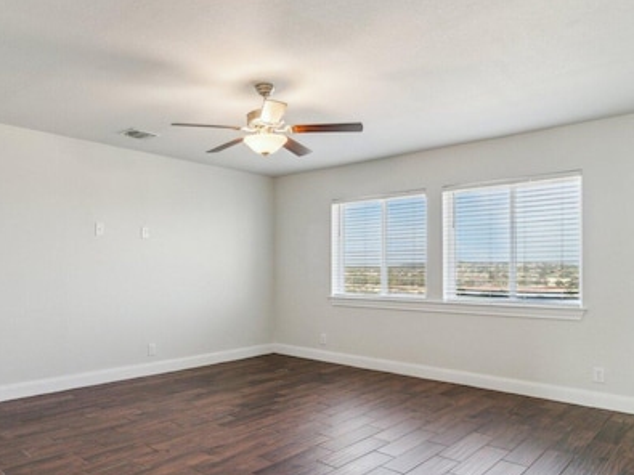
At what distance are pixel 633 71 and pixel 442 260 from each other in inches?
96.3

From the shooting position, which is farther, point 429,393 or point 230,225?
point 230,225

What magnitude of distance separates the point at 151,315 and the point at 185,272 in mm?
694

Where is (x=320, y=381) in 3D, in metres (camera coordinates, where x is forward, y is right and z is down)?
(5.22, 0.02, 1.56)

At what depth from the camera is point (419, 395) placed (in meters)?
4.73

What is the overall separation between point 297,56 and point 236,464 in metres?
2.56

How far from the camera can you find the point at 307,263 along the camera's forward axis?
667 cm

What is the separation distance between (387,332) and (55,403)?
12.1ft

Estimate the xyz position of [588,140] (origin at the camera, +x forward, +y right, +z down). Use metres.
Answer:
(4.76, 2.34, -0.83)

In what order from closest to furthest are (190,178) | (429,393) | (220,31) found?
(220,31) < (429,393) < (190,178)

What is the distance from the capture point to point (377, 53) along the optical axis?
3.14m

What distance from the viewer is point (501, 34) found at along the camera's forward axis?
9.79 feet

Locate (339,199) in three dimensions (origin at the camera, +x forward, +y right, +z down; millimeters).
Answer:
(6393, 250, -469)

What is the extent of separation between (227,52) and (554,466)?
3.24m

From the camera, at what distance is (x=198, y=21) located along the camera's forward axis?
261 cm

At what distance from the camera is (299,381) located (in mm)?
5188

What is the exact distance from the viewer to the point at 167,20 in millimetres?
2580

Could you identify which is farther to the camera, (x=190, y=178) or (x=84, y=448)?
(x=190, y=178)

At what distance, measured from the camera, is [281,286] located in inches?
272

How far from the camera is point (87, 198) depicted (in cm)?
479

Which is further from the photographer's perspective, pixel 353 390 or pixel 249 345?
pixel 249 345

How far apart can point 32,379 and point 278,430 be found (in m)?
2.50

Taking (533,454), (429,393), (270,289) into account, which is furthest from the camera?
(270,289)
